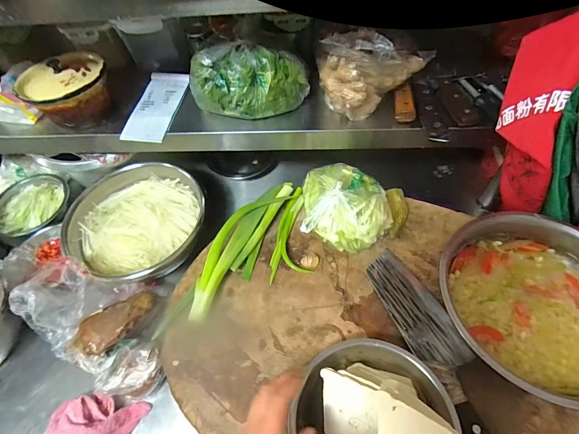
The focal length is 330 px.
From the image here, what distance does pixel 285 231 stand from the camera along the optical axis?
56.1 centimetres

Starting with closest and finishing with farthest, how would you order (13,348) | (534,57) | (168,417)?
(534,57) < (168,417) < (13,348)

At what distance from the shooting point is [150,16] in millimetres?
600

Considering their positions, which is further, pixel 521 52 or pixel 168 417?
pixel 168 417

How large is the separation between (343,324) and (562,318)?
28.1 centimetres

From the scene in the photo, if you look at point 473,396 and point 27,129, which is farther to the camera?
point 27,129

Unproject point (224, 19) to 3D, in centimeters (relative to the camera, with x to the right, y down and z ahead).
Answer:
(-13.0, -39.4, 65.6)

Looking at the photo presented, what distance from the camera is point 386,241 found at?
54.9cm

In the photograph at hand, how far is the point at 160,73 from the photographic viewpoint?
680mm

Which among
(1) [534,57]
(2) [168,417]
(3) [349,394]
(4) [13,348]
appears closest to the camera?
(3) [349,394]

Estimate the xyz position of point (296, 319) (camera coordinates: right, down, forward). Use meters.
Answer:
(0.009, 0.153, 0.493)

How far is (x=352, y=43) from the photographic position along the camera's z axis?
1.702 feet

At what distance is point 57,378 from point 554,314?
30.04 inches

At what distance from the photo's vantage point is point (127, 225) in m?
0.643

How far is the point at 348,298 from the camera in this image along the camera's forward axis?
50.8cm

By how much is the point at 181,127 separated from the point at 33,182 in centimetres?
42.6

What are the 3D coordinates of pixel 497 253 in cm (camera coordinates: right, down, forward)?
(30.3, 5.3, 48.5)

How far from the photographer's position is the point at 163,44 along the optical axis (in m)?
0.644

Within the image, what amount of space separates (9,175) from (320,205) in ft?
2.491

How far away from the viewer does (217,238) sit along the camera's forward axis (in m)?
0.535

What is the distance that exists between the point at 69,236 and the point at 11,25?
45.6 centimetres

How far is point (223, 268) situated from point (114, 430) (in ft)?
0.943

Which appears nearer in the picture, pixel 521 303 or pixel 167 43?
pixel 521 303
